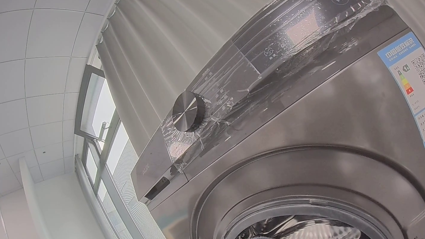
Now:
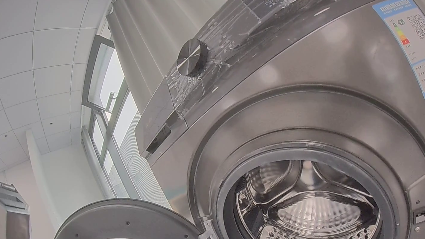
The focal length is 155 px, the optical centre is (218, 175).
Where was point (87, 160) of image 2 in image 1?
[80, 188]
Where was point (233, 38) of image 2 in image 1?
[232, 94]
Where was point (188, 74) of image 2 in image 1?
[186, 130]
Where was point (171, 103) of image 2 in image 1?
[169, 154]
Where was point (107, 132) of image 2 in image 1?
[100, 161]
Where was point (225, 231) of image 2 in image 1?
out of view
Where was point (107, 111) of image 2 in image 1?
[100, 140]
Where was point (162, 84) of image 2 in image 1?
[158, 132]
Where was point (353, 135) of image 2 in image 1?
[354, 189]
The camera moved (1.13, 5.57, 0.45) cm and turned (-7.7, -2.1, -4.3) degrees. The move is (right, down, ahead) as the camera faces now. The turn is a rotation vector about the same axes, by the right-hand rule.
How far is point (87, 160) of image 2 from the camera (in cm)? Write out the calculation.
Match in image 1: (80, 188)
Lens distortion: too large to triangulate
Estimated depth ≈ 303.6 cm
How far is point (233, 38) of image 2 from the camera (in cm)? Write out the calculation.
Match in image 1: (232, 94)
Lens distortion: too large to triangulate
Estimated depth ≈ 16.1 cm
